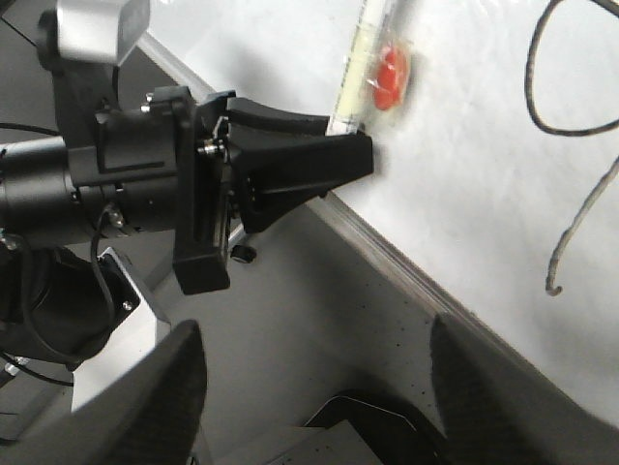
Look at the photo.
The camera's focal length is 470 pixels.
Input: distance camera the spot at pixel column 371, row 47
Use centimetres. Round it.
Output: Its depth is about 23 centimetres.
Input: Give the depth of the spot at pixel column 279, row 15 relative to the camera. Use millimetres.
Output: It's 300 millimetres away.
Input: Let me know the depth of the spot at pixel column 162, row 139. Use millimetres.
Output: 225 millimetres.
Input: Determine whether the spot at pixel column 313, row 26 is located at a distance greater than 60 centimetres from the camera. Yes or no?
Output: no
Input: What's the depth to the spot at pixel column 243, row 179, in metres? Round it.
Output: Depth: 0.23 metres.
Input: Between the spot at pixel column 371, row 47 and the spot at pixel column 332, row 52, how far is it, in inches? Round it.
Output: roughly 2 inches
